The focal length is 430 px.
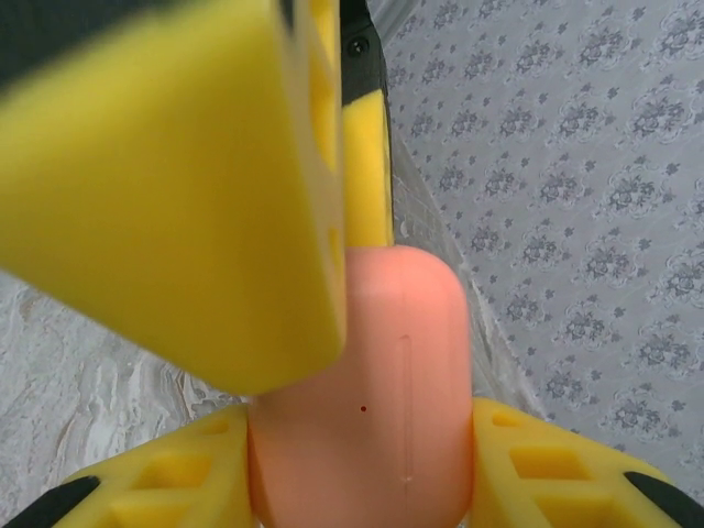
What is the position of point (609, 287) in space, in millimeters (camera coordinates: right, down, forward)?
(315, 30, 525)

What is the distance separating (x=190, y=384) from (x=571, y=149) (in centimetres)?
52.3

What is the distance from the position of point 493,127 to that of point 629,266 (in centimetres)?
27.0

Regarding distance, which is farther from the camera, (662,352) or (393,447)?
(662,352)

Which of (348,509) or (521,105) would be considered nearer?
(348,509)

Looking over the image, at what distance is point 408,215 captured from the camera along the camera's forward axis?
2.071ft

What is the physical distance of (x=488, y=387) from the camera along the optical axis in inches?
21.08

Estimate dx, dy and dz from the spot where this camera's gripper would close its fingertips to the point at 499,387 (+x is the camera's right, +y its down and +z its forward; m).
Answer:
(0.186, 0.124, 0.455)

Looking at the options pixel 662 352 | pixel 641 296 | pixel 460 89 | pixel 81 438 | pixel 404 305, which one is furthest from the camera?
pixel 460 89

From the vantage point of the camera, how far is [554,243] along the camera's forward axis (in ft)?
1.880

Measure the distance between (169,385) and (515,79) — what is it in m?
0.582

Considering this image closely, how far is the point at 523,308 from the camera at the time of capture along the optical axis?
60.9cm

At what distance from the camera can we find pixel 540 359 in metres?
0.592

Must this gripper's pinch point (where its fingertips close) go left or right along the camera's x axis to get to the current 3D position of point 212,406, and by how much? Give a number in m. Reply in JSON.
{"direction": "left", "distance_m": 0.112}

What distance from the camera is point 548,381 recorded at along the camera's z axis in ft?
1.920

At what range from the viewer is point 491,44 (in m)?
0.630

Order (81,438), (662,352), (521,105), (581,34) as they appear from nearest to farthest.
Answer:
(81,438), (662,352), (581,34), (521,105)

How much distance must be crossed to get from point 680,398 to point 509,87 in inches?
17.50

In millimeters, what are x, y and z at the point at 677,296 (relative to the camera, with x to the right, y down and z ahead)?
(354, 36, 466)

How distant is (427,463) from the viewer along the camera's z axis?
7.2cm

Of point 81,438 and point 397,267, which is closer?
point 397,267

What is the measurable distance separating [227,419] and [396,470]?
35 millimetres

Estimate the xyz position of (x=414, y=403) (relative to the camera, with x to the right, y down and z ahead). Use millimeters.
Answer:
(10, 24, 72)

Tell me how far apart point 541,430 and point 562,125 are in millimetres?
578

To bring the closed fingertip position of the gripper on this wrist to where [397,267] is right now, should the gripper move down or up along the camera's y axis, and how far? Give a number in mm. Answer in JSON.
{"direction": "up", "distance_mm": 35}

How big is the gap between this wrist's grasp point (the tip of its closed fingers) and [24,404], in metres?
0.280

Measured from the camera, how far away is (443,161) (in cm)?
70.0
